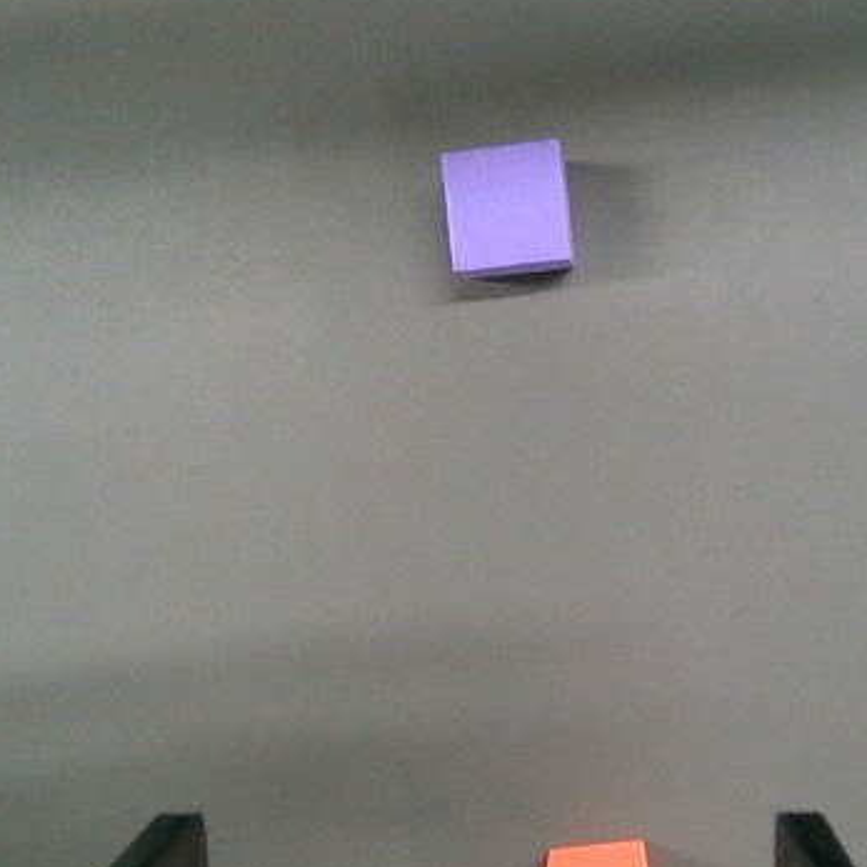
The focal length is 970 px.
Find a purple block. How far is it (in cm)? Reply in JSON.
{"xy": [510, 226], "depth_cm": 50.2}
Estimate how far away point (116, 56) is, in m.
0.56
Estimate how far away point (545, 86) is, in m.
0.54
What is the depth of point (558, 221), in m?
0.50
